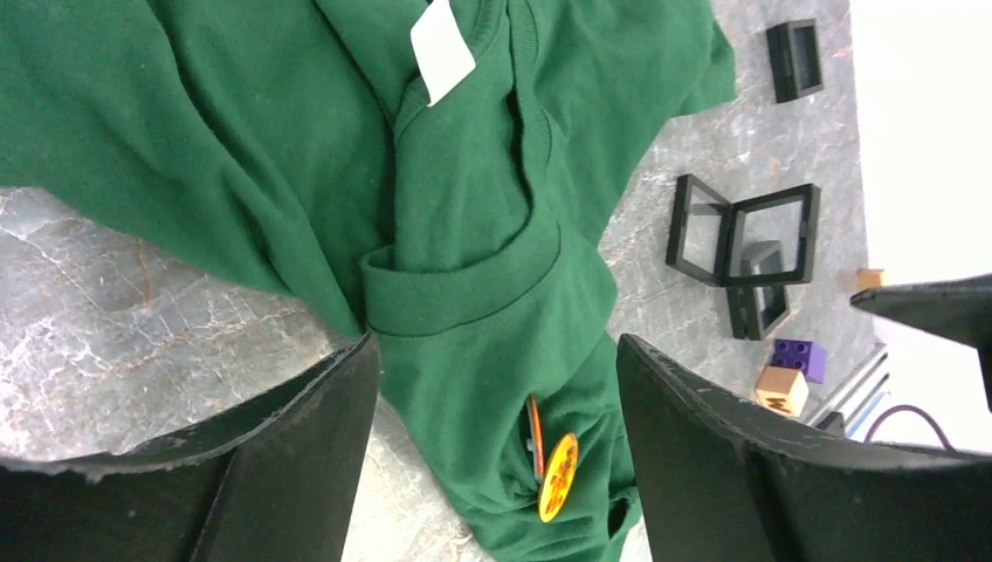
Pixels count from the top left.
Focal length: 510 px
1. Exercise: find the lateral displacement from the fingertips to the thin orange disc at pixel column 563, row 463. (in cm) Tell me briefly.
Roughly 3.0 centimeters to the right.
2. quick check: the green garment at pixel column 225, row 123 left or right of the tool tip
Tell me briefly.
Hmm, left.
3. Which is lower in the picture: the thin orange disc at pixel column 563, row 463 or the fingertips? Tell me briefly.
The thin orange disc at pixel column 563, row 463 is lower in the picture.
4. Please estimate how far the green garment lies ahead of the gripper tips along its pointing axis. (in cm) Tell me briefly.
6.1 centimeters ahead.
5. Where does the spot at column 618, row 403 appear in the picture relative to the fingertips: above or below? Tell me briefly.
In the picture, the spot at column 618, row 403 is below the fingertips.
